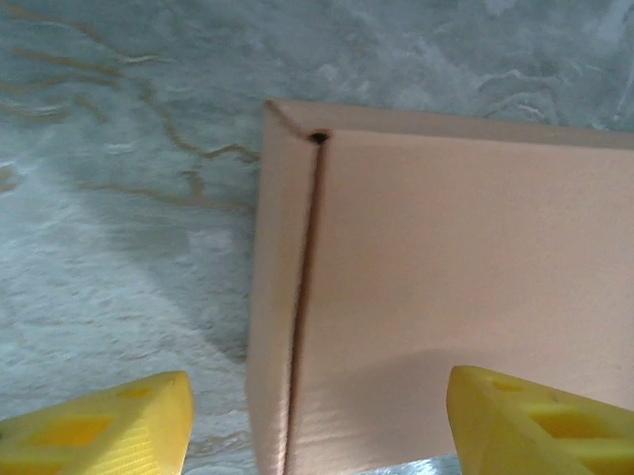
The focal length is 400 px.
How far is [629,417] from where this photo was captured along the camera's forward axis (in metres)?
0.066

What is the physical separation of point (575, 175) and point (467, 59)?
0.048m

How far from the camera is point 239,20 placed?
97mm

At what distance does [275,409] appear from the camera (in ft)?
0.321

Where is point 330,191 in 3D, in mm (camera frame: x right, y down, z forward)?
(3, -9, 77)

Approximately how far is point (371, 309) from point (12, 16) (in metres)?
0.101

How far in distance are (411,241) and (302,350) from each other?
35mm

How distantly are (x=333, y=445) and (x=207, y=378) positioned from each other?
0.189ft

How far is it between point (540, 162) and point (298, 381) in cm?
7.6

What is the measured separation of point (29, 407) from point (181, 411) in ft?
0.253

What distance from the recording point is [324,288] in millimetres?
86

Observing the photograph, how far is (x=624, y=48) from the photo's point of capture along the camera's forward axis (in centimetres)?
13.3

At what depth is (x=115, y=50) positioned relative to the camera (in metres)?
0.093

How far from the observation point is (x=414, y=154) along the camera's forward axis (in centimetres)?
8.0

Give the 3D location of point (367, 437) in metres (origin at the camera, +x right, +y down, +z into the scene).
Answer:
(0.014, 0.056, 0.111)

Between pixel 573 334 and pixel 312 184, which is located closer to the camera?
pixel 312 184

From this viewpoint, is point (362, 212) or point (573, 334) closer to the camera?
point (362, 212)

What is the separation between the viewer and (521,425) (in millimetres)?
65

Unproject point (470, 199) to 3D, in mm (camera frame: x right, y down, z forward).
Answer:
(34, -8, 89)

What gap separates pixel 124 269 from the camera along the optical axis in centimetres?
11.7

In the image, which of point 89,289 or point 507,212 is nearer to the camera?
point 507,212
